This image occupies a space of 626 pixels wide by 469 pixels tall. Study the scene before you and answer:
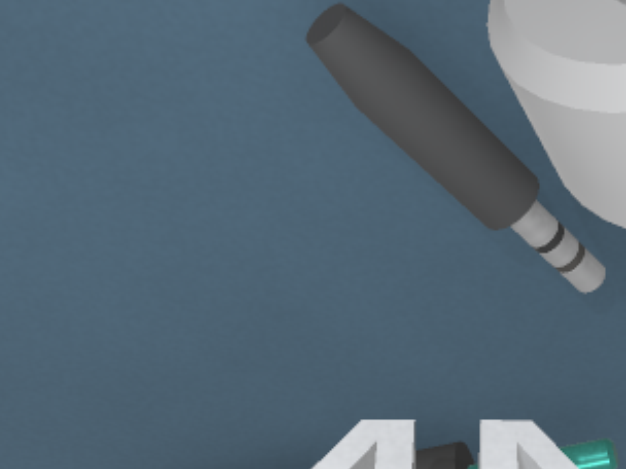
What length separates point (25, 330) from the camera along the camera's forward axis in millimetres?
134

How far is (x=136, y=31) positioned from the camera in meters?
0.10

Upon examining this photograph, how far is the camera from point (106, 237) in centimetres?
12.3

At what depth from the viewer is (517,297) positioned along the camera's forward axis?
124 millimetres

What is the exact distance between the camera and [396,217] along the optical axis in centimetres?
11.7

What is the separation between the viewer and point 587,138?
72 mm

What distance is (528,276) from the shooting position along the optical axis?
0.398 ft

